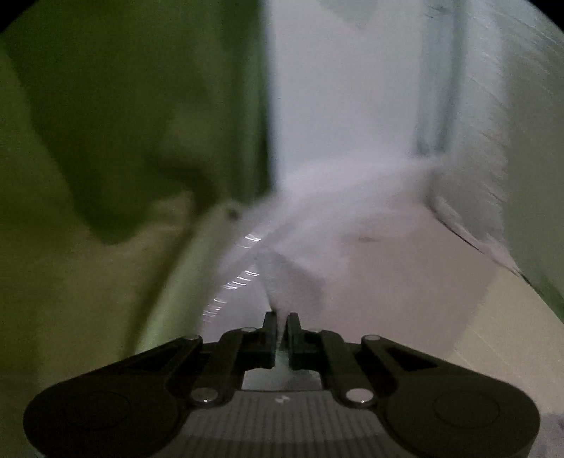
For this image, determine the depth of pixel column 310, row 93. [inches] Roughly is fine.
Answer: 10 inches.
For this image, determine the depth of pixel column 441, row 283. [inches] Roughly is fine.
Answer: 13 inches.
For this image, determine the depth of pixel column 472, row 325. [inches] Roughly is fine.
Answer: 11 inches.
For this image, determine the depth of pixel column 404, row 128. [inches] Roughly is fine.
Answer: 14 inches.
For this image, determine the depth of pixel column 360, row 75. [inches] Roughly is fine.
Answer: 11 inches.
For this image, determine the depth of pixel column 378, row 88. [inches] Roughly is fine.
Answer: 12 inches.
